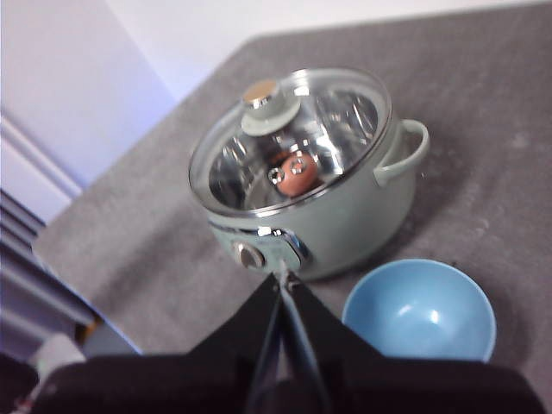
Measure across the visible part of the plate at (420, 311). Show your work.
True span ≈ 11.7 cm
Edge pixels: (345, 305), (494, 312)
Span in pixels = sqrt((494 - 345)^2 + (312 - 305)^2) = 149 px
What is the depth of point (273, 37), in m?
1.004
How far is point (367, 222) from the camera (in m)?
0.378
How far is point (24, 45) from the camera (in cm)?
122.1
